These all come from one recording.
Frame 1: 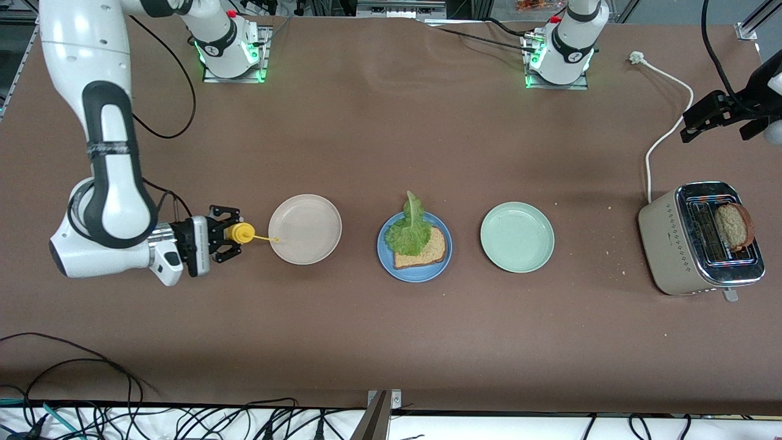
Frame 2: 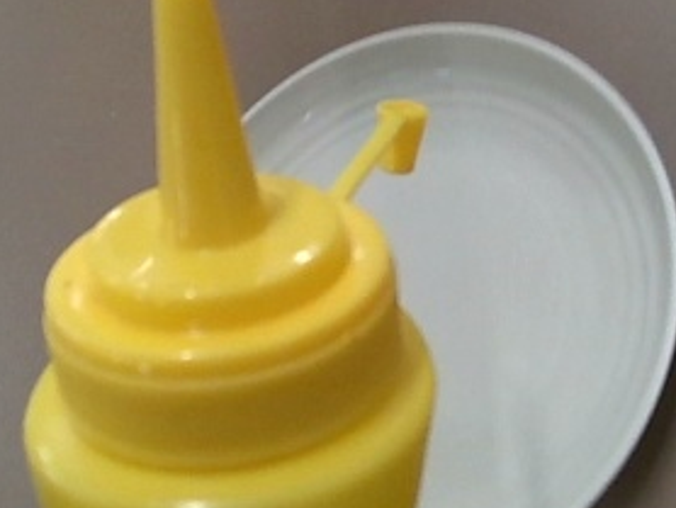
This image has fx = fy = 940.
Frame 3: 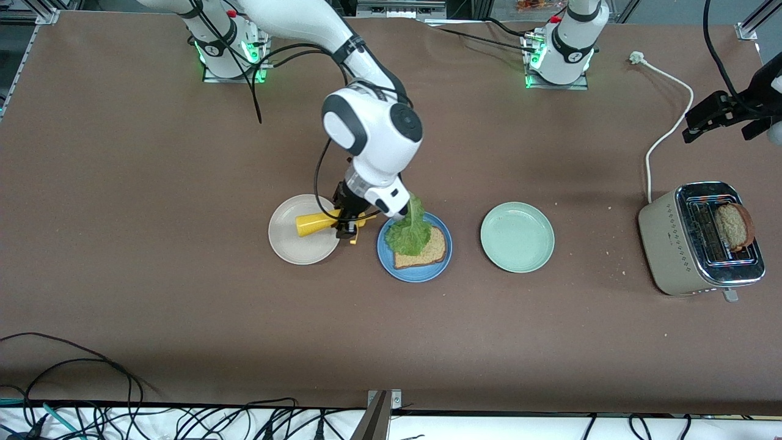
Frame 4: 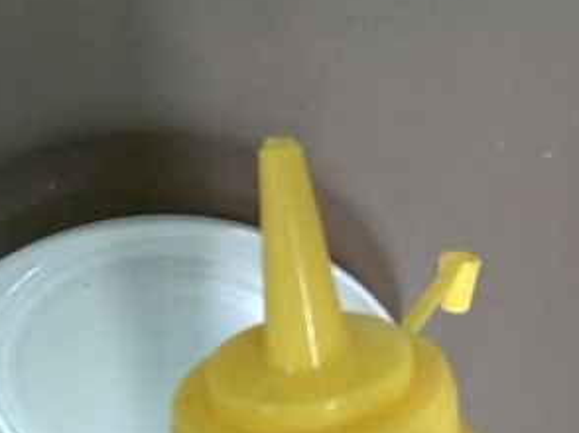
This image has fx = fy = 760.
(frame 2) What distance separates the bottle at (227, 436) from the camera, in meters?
0.091
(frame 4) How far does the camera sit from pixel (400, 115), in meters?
0.291
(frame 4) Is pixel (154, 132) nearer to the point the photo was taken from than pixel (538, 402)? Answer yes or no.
Yes.
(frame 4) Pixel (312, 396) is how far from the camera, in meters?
0.090
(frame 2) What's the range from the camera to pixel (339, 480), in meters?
0.093
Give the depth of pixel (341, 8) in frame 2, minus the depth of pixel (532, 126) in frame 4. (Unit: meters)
0.110
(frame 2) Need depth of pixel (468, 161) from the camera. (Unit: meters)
0.339
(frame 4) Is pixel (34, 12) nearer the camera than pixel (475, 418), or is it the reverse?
pixel (34, 12)
